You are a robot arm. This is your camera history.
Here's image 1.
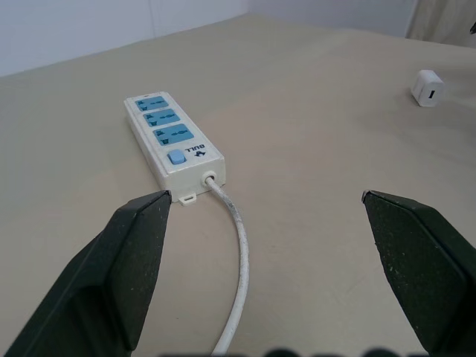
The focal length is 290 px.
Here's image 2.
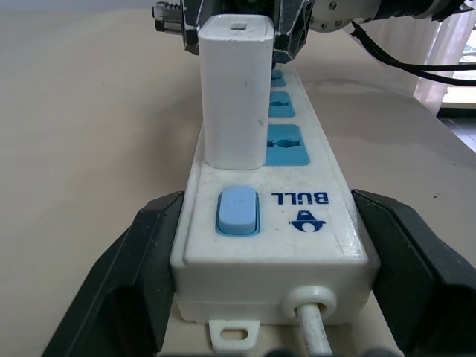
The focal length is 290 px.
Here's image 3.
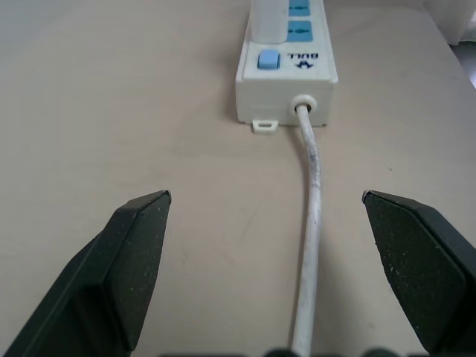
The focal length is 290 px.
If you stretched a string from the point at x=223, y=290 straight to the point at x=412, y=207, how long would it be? 7.7 cm
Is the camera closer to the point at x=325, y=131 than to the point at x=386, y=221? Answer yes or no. no
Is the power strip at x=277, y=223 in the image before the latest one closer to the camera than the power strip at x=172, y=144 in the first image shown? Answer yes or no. yes
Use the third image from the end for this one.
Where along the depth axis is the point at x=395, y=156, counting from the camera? 30.5 cm
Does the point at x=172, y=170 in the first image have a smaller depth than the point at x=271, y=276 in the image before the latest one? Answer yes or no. no
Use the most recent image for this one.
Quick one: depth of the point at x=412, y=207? 7.7 cm
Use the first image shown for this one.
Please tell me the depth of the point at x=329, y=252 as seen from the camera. 21.2 cm
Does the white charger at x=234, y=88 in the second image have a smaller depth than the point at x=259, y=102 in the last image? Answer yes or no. yes
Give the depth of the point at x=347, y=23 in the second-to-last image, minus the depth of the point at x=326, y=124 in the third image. 4.5 cm
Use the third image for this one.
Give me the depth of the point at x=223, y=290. 12.0 cm
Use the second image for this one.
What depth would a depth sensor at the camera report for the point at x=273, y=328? 9.3 cm
